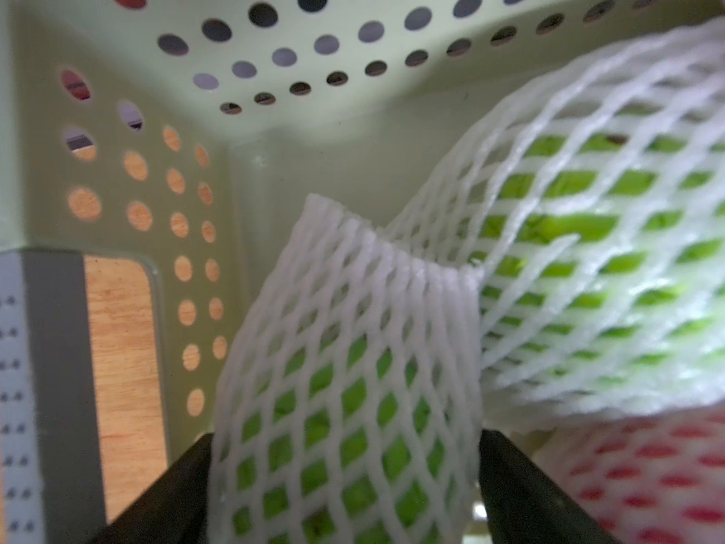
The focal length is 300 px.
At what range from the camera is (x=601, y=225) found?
0.220 ft

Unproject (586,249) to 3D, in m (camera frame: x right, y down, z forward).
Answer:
(0.048, -0.004, 0.068)

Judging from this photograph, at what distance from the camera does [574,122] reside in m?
0.070

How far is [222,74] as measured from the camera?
0.321ft

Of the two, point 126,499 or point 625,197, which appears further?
point 126,499

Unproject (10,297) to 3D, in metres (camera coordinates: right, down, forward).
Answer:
(-0.069, 0.005, 0.056)

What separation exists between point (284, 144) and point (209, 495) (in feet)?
0.391

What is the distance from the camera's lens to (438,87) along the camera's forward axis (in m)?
0.122

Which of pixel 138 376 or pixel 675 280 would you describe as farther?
pixel 138 376

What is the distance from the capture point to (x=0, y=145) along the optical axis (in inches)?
2.29

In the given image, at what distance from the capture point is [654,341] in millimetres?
68

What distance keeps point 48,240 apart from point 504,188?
0.106 metres

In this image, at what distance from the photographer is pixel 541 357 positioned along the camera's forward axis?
82mm

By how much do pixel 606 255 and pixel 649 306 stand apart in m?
0.013

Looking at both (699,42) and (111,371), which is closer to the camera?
(699,42)

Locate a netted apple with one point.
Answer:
(341,414)

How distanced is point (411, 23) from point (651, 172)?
0.074 m

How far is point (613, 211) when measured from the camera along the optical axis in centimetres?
6.6
